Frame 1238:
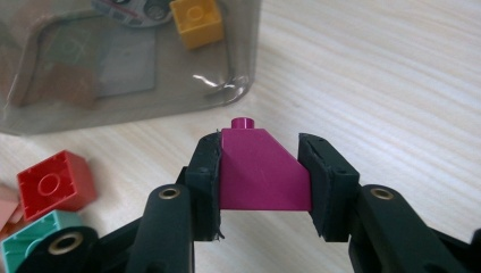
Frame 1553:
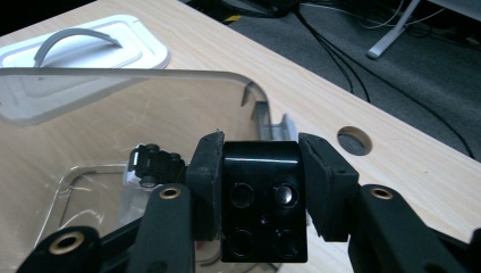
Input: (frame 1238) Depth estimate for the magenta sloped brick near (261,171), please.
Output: The range from the camera to the magenta sloped brick near (261,171) is 89 mm.
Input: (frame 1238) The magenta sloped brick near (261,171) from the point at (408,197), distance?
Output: The segment joining the magenta sloped brick near (261,171) and the point at (408,197) has a length of 113 mm.
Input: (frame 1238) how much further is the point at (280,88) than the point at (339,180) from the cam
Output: Along the optical axis, the point at (280,88) lies beyond the point at (339,180) by 111 mm.
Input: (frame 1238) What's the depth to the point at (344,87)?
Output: The z-distance from the camera to the point at (344,87) is 179 mm.
